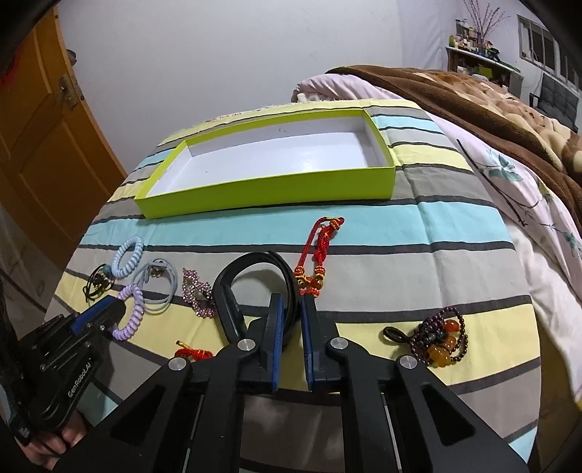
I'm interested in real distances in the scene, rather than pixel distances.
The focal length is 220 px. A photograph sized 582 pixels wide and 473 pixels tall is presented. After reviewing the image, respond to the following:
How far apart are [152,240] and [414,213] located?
265mm

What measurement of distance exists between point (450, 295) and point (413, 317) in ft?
0.109

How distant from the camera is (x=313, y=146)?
10.34 inches

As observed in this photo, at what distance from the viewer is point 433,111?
0.404 m

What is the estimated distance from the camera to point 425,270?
13.7cm

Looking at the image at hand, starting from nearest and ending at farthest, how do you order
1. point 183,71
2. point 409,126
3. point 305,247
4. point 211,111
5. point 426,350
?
1. point 426,350
2. point 305,247
3. point 409,126
4. point 183,71
5. point 211,111

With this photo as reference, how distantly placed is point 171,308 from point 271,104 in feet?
4.505

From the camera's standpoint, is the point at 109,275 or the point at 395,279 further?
the point at 109,275

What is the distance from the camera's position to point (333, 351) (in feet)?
0.227

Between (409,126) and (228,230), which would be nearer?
(228,230)

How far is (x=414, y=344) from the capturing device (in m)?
0.100

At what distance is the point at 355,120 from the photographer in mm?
260

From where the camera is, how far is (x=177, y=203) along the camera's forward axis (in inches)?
8.41

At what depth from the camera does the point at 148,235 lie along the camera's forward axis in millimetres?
224

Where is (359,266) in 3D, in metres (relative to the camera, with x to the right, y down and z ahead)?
(0.050, 0.016, 0.152)

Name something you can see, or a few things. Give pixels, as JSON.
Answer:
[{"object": "bead bracelet", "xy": [440, 338]}, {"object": "brown blanket", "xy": [473, 91]}, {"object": "black band", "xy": [226, 291]}, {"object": "purple tie", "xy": [135, 313]}, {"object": "red cord bracelet", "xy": [320, 247]}]

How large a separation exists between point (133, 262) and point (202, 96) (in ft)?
4.010

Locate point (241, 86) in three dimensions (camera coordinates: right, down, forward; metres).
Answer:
(-0.275, -0.913, 1.037)
